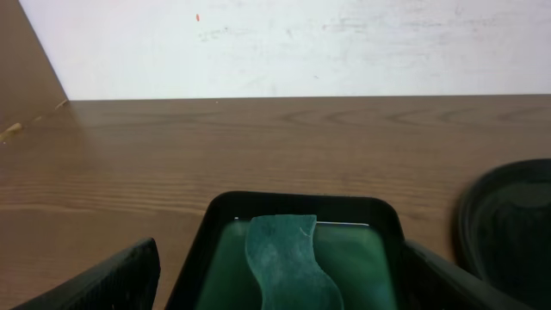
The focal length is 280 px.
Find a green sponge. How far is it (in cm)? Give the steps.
Pixel: (297, 287)
Edge pixels: (255, 276), (315, 258)
Size in the image = √((315 - 255)² + (276 - 258)²) = 63 px
Physical size ≈ 5.5 cm
Distance = focal length · physical size / size in the image = 280 · 5.5 / 63 = 24.4 cm
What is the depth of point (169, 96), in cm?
64.0
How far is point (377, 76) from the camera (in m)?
0.574
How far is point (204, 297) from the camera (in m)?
0.242
